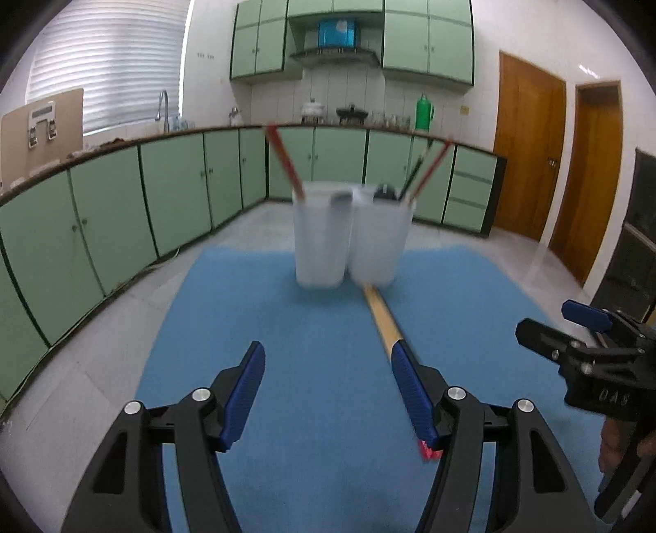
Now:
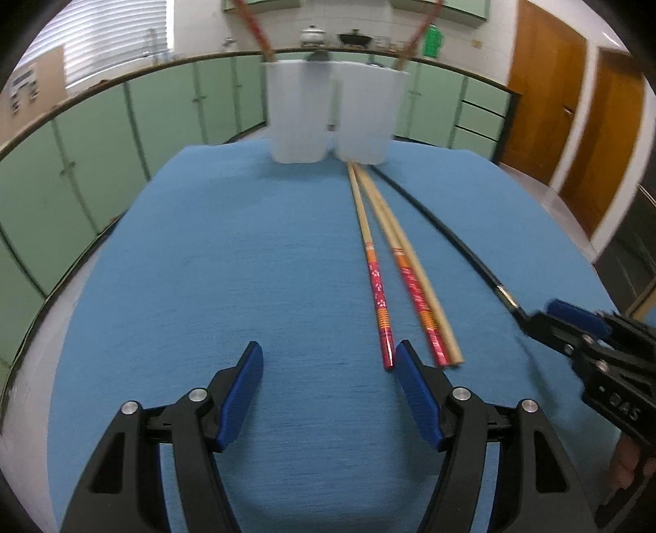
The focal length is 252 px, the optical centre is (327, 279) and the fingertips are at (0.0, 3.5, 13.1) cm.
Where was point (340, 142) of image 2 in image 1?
[356, 268]
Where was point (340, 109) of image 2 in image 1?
[357, 241]
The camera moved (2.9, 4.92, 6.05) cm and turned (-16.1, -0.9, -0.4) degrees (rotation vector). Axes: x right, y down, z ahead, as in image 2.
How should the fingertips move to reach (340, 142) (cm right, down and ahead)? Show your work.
Match in image 1: (356, 268)
Lens distortion: too large to triangulate
Depth by eye ≈ 25.8 cm
Right of the camera ≈ 1.4 cm
Down from the camera ≈ -15.6 cm
From the fingertips = (right, down, depth) - fingertips = (1.4, -15.6, 25.8) - (0.0, 3.5, 13.1) = (1.4, -19.1, 12.7) cm
Between the fingers? no
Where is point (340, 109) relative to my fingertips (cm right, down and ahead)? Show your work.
Match in image 1: (357, 241)
Lens distortion: too large to triangulate
Depth by eye ≈ 22.3 cm
Right of the camera ≈ 1.3 cm
Down from the camera ≈ -18.1 cm
From the fingertips = (right, down, depth) - fingertips = (1.3, -18.1, 22.3) - (0.0, 3.5, 13.1) = (1.3, -21.6, 9.2) cm
Between the fingers? no
